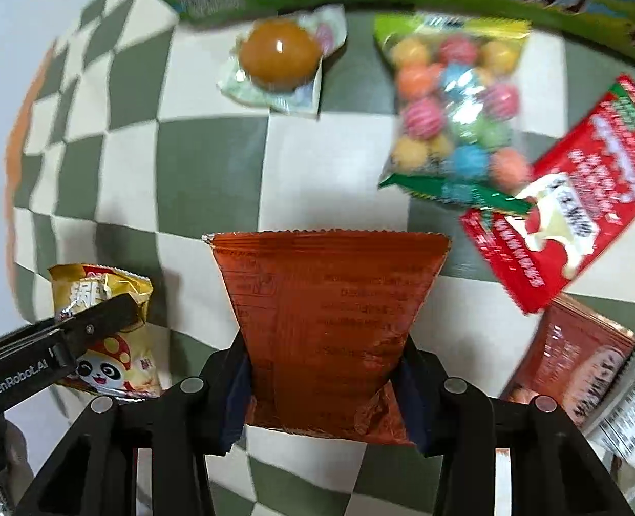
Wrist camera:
**Question:** How far are the orange foil pouch at pixel (330, 326) and the spot at (148, 246) from each other? Answer in cm.
**Answer:** It's about 22.7 cm.

**Question:** Along the viewing direction, how far away is the orange foil pouch at pixel (330, 326)? Answer in cm.
**Answer:** About 8.3 cm from the camera.

**Question:** How far do you reckon the spot at (273, 343) is from the spot at (312, 98)? Answer in cm.
**Answer:** It's about 15.4 cm.

